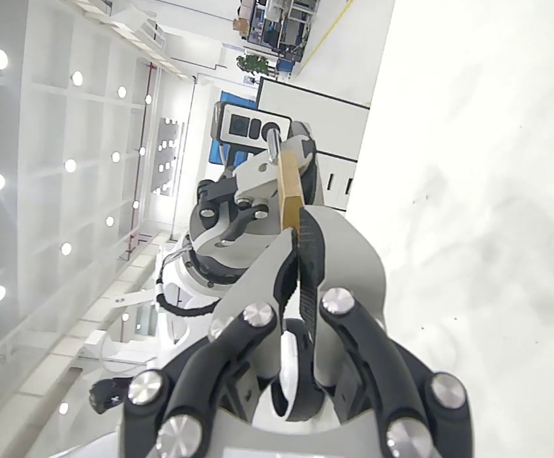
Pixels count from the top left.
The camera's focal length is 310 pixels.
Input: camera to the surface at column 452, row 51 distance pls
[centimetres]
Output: 29.8 centimetres, roughly.
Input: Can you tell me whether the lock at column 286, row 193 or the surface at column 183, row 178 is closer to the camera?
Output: Going with the lock at column 286, row 193.
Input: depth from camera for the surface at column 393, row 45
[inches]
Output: That's 17.1 inches.
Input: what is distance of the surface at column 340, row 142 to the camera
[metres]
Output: It's 2.071 metres away.
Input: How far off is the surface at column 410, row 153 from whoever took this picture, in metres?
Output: The depth is 0.353 metres.
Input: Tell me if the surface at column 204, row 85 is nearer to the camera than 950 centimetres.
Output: Yes.
